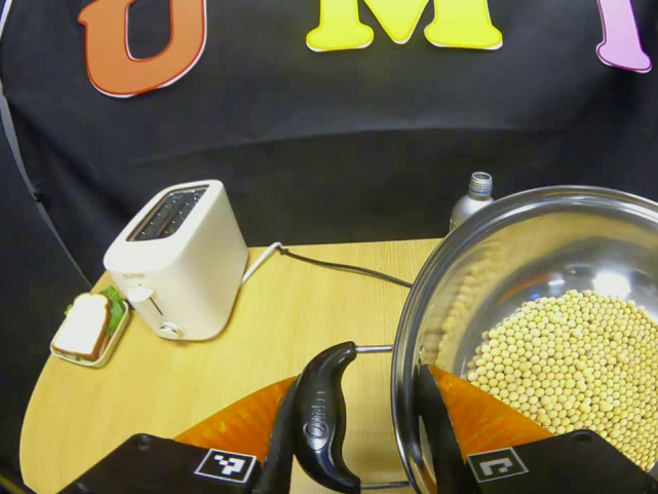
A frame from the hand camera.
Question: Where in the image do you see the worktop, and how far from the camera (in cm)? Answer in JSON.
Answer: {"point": [271, 324], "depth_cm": 44}

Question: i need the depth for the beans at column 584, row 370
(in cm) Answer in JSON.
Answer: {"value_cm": 15}

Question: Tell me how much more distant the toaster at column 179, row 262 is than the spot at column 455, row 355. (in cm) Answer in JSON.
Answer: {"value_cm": 16}

